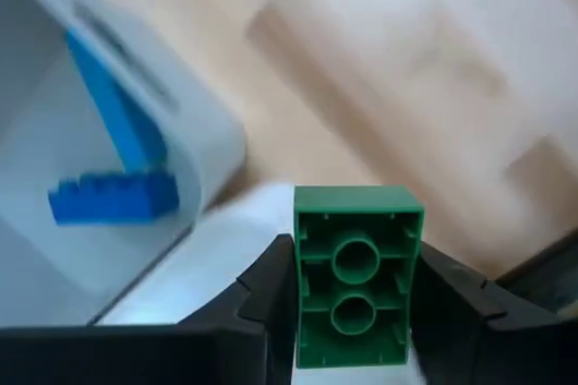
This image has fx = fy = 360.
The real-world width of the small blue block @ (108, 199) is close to 0.029 meters.
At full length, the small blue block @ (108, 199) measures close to 0.072 meters.
